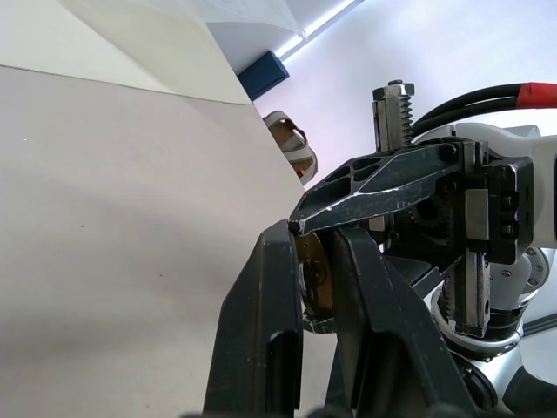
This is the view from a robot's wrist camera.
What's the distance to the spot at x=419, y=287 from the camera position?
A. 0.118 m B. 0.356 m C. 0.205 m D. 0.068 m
A
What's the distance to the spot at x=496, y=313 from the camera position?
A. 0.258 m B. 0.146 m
A
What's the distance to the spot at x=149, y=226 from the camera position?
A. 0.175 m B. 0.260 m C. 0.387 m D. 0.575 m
B
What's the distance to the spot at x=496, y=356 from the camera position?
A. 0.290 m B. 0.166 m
A
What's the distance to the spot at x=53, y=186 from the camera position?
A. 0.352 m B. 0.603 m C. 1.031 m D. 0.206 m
D
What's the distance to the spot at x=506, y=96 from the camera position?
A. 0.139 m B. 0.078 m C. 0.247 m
A
